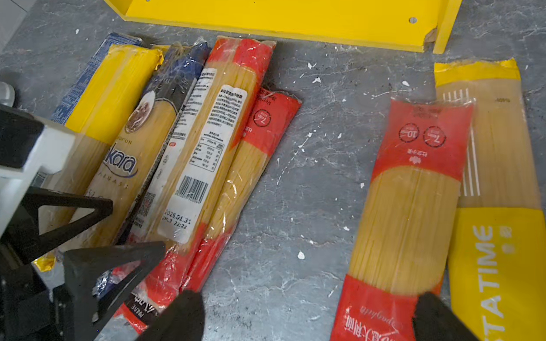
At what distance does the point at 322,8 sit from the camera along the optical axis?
1.260 feet

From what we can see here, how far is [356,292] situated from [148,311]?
0.206m

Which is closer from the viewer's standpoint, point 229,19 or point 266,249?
point 266,249

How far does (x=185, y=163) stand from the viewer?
0.326 m

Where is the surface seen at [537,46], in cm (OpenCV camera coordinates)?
(31.0, -13.5, 29.4)

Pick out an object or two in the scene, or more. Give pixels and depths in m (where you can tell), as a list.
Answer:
- yellow printed bag [500, 260]: 0.238 m
- red-ended clear bag [406, 229]

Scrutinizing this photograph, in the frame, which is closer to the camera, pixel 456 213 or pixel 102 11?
pixel 456 213

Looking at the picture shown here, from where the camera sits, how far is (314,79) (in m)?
0.373

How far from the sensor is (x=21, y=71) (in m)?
0.551

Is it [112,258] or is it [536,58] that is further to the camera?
[536,58]

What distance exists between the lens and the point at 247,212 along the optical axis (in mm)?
355

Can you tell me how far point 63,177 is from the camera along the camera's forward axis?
374 mm

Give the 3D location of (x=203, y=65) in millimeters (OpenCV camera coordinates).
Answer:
(-86, -126, 372)

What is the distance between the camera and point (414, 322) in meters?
0.099

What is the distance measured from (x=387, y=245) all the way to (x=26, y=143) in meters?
0.283

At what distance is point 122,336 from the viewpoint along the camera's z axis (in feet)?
1.192

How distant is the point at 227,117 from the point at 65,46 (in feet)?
1.318

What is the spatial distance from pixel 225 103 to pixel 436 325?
11.44 inches
